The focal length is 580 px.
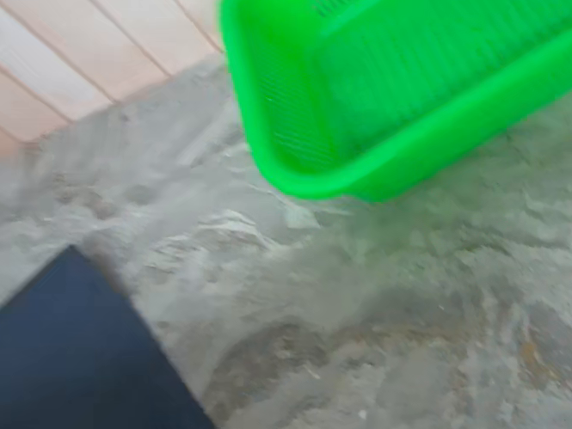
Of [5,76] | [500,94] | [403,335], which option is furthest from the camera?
[5,76]

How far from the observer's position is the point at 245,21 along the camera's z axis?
49.8 centimetres

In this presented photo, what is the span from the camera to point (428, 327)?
0.400 metres

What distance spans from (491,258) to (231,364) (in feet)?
0.706

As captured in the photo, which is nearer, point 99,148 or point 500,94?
point 500,94

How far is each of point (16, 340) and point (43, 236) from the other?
0.332 feet

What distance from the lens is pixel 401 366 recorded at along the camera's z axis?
400mm

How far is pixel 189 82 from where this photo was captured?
2.109 ft

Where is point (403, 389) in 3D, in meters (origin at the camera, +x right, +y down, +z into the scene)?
(0.082, 0.111, 0.393)

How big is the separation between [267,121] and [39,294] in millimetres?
316

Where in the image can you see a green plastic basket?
(341, 170)

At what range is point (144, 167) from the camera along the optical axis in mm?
625

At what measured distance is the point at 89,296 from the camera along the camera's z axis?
583mm

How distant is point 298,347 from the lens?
1.476 feet

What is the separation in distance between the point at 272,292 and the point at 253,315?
0.022 metres

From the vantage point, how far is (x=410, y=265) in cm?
42.5

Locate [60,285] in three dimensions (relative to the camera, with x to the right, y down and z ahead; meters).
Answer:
(-0.201, 0.059, 0.611)

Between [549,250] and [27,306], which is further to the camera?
[27,306]
